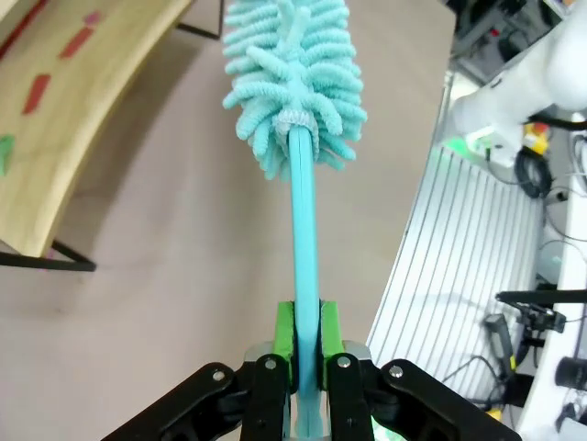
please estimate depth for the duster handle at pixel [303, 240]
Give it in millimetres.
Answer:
129 millimetres
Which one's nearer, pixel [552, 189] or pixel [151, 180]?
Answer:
pixel [151, 180]
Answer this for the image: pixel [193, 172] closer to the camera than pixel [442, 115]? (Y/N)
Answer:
Y
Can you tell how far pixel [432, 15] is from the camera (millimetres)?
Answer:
597 millimetres
